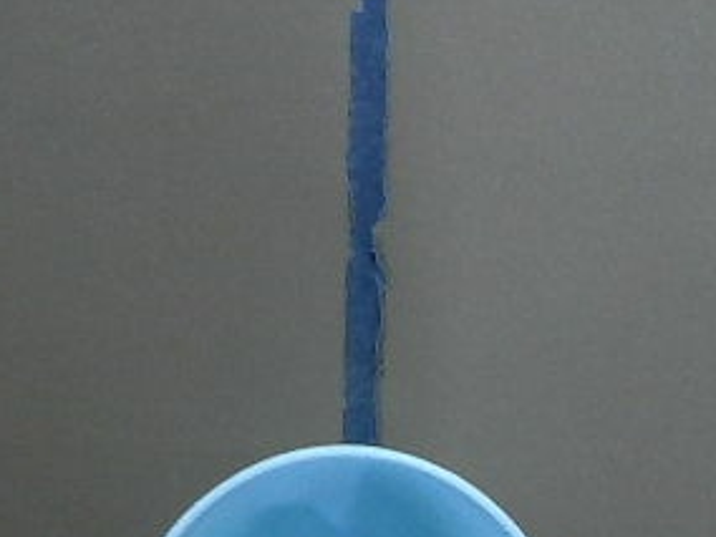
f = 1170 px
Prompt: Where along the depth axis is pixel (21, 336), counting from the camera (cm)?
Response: 28.7 centimeters

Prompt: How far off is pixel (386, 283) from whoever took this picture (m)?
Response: 0.287 meters

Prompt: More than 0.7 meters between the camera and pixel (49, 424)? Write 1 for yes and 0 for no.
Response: 0

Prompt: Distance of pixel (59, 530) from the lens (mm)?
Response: 284 millimeters

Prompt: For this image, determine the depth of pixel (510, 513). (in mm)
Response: 285 millimeters

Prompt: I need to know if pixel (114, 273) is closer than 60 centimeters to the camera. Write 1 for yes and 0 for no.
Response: 1

